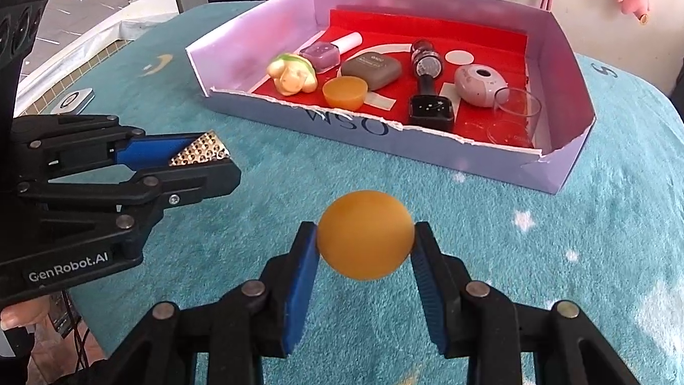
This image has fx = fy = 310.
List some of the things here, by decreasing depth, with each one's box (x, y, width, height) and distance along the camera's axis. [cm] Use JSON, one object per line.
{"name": "purple bottle", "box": [300, 32, 62, 42], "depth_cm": 30.2}
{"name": "orange cup", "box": [322, 76, 46, 35], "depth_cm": 24.7}
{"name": "clear glass cup", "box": [487, 87, 55, 61], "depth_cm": 24.7}
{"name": "pink oval device", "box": [454, 64, 53, 43], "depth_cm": 24.1}

